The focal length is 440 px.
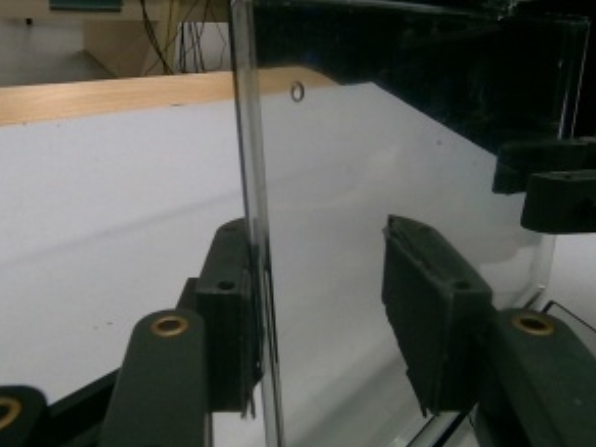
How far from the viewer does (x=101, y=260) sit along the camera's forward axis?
0.215 m

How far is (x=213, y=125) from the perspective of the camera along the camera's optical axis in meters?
0.356

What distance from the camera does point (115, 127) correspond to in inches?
12.26

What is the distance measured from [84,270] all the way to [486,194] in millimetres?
186

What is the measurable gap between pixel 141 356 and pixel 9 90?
1.233 ft

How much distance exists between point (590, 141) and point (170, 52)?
1.480m

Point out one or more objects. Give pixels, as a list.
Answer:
- lid (374, 156)

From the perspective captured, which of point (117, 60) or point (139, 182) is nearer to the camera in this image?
point (139, 182)

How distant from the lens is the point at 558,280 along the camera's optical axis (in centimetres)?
32.1

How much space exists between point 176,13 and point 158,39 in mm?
101

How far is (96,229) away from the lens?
0.755ft

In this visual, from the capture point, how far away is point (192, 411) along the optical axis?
5.1cm

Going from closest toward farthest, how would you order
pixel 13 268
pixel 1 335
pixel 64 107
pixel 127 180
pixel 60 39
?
pixel 1 335
pixel 13 268
pixel 127 180
pixel 64 107
pixel 60 39

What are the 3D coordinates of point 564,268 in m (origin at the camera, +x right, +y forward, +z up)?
(0.197, 0.337, -0.033)

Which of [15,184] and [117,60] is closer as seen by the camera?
[15,184]

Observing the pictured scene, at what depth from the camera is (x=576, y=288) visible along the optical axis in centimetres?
32.1

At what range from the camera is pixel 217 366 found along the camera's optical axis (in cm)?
7.4

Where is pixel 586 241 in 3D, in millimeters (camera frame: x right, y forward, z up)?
(241, 380, -16)
